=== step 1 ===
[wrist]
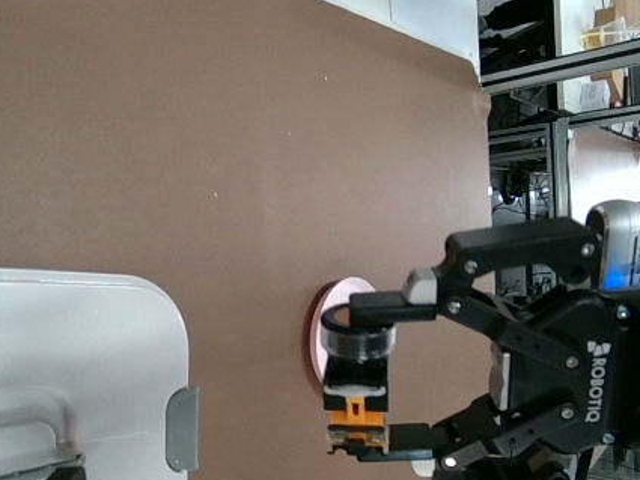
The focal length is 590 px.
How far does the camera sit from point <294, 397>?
78.1 cm
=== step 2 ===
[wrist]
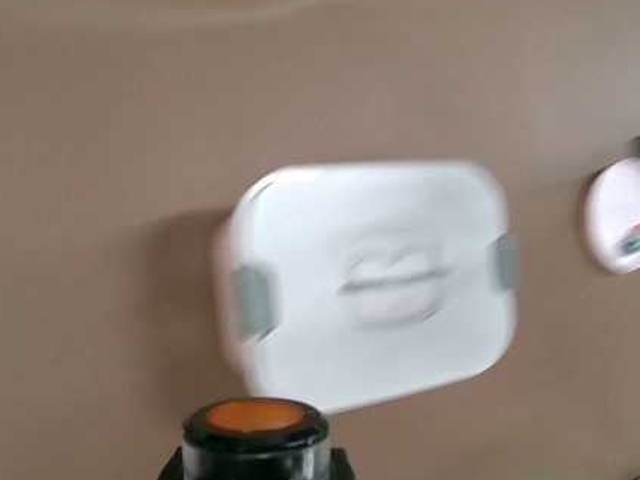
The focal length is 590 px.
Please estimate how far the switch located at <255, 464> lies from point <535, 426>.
89.2 cm
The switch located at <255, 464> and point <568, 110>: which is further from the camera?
point <568, 110>
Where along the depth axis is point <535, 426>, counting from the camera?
90.2 cm
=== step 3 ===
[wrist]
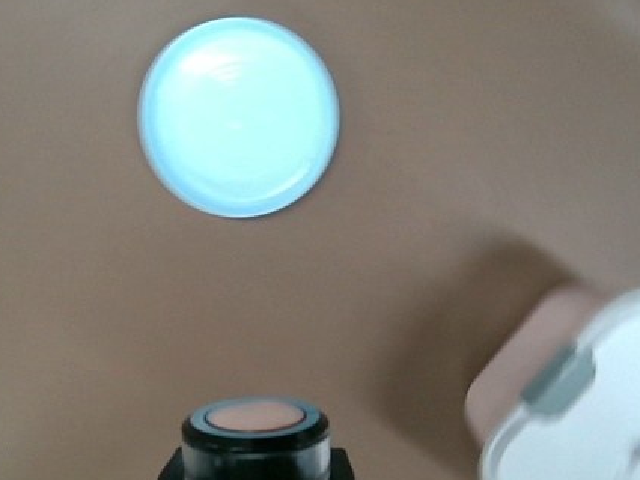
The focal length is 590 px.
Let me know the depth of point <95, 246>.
59.1 cm
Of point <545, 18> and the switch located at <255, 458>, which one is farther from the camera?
point <545, 18>
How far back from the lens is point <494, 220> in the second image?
67.7 cm
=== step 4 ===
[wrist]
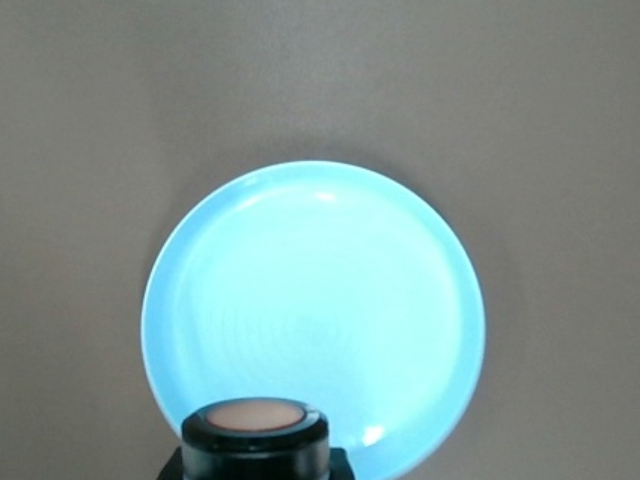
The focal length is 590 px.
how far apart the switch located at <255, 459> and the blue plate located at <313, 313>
20.9 cm
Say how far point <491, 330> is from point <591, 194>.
9.4 cm
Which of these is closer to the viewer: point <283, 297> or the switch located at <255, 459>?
the switch located at <255, 459>
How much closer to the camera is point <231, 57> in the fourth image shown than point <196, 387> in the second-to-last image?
30.2 cm
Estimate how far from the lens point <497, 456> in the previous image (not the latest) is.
49.7 cm
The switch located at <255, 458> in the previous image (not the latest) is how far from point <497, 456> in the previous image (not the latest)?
43.8 cm
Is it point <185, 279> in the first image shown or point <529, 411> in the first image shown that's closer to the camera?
point <529, 411> in the first image shown
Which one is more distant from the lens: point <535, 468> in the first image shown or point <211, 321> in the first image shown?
point <211, 321> in the first image shown
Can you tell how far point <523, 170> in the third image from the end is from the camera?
91.9 cm
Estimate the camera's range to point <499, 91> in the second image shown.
90.4 cm
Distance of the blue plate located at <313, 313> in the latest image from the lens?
32.8 cm
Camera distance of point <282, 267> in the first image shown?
77.4 cm
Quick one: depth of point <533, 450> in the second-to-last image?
49.5 cm
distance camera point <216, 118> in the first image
69.5 cm
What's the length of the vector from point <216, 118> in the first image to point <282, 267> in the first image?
21.0 cm
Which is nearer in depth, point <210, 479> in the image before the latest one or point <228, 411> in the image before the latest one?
point <210, 479> in the image before the latest one
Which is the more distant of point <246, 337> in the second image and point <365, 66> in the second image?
point <365, 66> in the second image
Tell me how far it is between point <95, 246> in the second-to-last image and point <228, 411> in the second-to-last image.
49.7 cm
